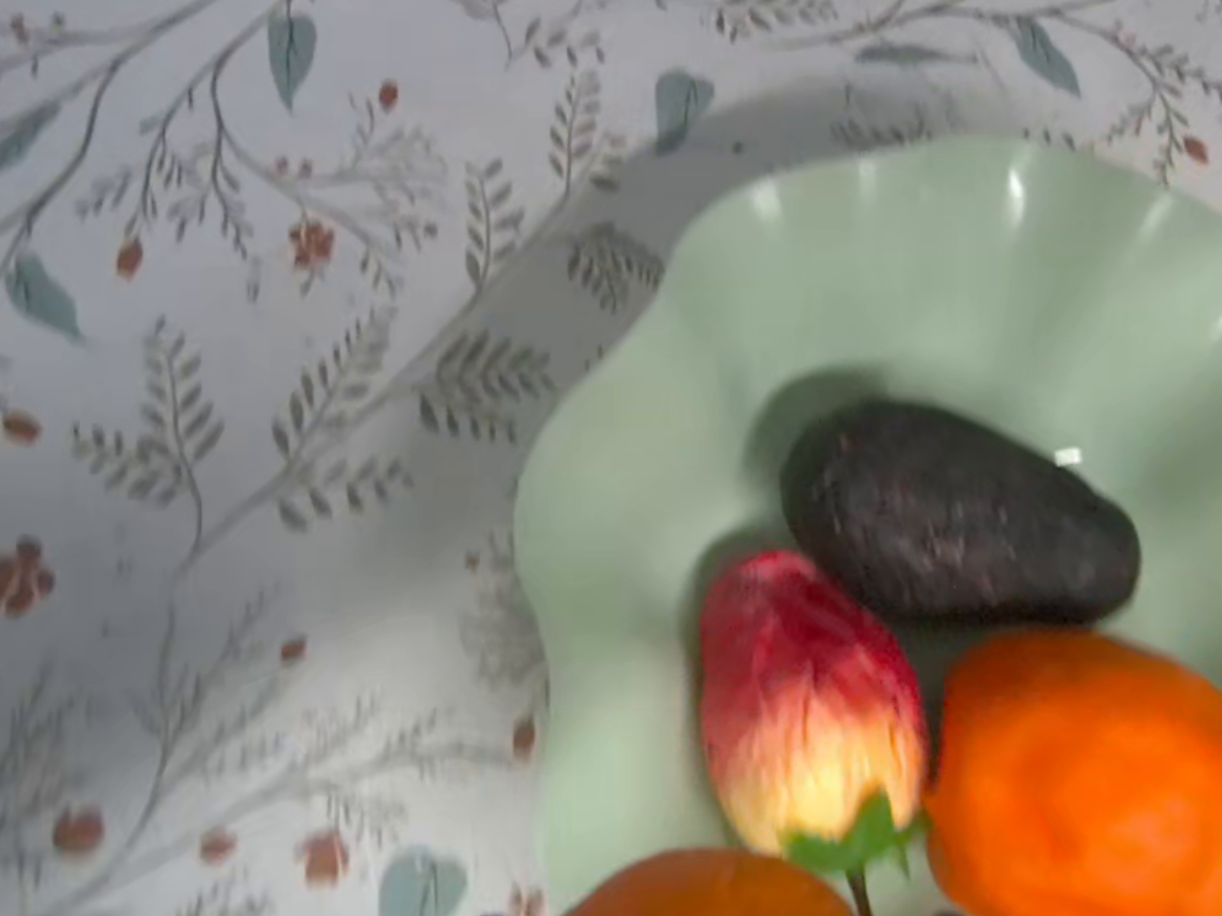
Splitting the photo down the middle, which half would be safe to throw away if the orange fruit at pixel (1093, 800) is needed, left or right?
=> left
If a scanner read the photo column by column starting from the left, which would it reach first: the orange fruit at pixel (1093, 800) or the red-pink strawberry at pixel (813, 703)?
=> the red-pink strawberry
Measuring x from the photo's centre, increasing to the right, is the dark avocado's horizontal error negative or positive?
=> positive
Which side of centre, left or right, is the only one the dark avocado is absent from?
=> left
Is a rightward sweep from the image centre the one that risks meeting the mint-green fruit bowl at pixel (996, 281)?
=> yes
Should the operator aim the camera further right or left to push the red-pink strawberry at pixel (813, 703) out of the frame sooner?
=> left
